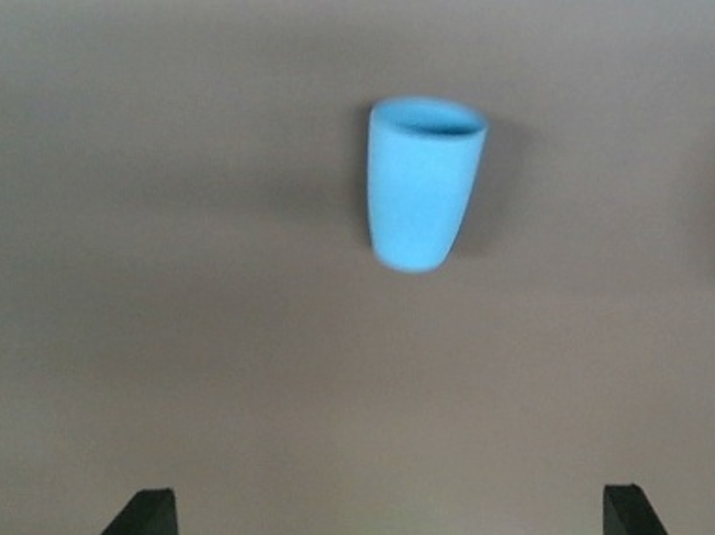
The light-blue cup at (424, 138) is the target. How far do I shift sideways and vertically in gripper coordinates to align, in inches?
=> right by 0.2 inches, up by 3.4 inches
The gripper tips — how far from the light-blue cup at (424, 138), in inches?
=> approx. 12.5 inches
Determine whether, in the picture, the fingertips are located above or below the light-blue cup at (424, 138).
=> below
